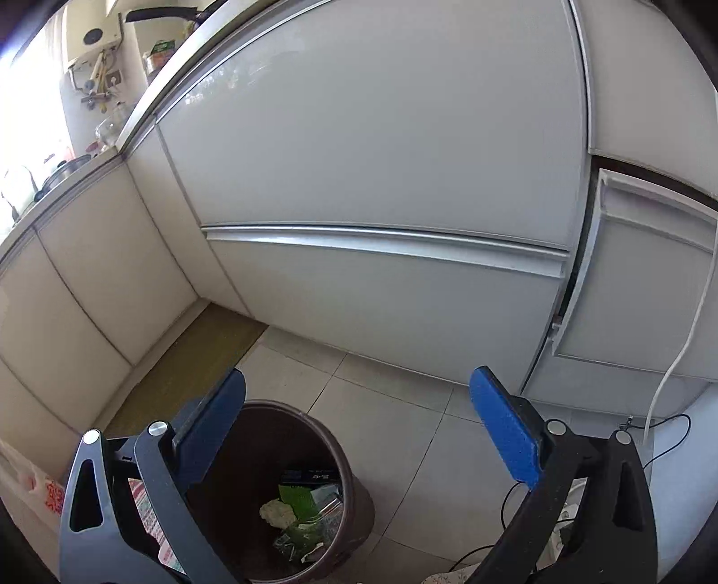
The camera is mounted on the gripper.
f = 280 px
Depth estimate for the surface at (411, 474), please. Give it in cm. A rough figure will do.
I'd say 46 centimeters.

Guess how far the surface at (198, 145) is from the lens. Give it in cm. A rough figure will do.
Roughly 40 centimeters.

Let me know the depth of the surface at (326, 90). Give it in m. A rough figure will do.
I'd say 0.25 meters.

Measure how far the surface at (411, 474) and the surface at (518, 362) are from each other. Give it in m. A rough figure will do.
Somewhere around 0.30 meters.

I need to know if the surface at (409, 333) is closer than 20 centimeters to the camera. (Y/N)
N

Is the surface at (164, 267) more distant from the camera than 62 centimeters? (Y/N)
Y

